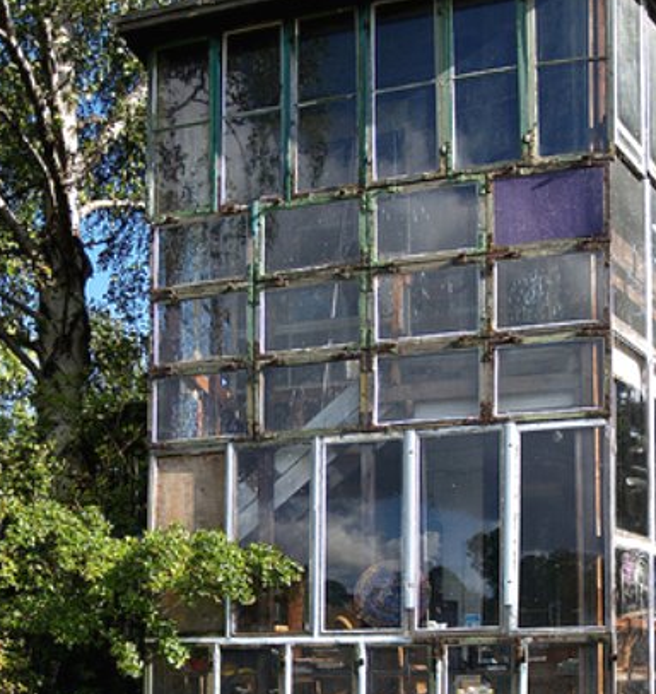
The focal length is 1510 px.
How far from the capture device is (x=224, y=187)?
12.7 m

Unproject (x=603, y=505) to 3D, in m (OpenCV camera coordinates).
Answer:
(1.97, 1.13, 10.68)

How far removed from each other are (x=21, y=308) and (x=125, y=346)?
110 inches

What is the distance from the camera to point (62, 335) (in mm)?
15945

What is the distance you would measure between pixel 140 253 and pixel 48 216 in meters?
5.04

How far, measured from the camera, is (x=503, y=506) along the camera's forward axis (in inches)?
428

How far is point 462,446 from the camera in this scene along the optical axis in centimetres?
1119

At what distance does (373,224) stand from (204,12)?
2472 mm

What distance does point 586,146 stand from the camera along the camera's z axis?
37.2 ft

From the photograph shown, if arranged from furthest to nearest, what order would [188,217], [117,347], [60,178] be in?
[117,347], [60,178], [188,217]

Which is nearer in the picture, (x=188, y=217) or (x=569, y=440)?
(x=569, y=440)

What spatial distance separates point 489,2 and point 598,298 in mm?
2616

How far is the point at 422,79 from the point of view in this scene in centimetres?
1204

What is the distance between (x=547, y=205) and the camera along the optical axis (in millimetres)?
11342

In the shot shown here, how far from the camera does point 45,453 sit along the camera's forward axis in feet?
43.1

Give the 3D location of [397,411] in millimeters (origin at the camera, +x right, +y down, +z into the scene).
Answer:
(529, 490, 11501)

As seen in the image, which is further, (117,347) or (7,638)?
(117,347)

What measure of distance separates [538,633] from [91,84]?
32.7 feet

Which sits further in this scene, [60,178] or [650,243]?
[60,178]

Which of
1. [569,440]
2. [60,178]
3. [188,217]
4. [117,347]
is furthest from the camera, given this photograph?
[117,347]

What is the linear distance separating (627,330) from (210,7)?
14.6ft

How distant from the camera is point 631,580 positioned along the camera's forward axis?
11.0m

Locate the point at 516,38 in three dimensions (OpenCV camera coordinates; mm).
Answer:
(1463, -2385, 11730)
